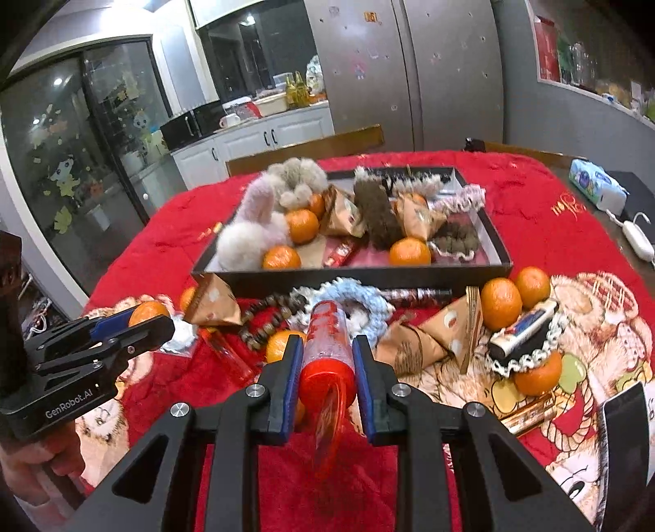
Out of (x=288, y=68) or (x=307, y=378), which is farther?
(x=288, y=68)

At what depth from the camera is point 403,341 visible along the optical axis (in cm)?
15.2

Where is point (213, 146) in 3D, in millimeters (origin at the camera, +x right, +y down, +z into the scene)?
(-843, -977, 1552)

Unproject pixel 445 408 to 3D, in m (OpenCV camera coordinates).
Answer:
(0.040, 0.043, 0.069)

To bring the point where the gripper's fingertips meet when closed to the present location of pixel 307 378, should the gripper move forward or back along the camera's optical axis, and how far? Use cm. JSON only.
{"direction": "back", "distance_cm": 4.0}

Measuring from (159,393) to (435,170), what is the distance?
43.5 cm

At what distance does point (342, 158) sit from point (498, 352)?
1.555 feet

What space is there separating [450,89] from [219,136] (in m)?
1.514

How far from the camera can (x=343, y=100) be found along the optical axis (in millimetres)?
969

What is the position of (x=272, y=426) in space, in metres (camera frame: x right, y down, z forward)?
(-0.016, 0.044, 0.064)

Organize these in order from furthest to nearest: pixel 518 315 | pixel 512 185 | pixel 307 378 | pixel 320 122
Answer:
1. pixel 320 122
2. pixel 512 185
3. pixel 518 315
4. pixel 307 378

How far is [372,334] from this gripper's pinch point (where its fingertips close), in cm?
6.6

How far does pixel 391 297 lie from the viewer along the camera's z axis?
20.2cm

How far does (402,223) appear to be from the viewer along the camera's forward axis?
0.232 m

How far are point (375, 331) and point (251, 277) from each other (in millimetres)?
121

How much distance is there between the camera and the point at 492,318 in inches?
6.33

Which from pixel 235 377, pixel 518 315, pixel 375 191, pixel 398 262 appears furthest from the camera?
pixel 375 191

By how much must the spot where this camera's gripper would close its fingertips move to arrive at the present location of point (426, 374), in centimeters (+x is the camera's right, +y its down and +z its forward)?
(7.1, 3.3, 3.5)

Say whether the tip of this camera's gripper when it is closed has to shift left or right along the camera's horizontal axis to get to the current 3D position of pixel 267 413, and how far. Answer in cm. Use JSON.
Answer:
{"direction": "left", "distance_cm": 2.0}

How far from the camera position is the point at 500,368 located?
0.134 meters

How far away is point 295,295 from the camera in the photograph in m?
0.216

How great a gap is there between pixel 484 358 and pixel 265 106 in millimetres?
1841

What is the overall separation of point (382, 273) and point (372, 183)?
0.463 ft

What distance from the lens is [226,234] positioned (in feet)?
0.755

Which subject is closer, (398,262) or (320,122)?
(398,262)

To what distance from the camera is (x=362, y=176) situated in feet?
1.061

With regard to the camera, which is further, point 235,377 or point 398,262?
point 398,262
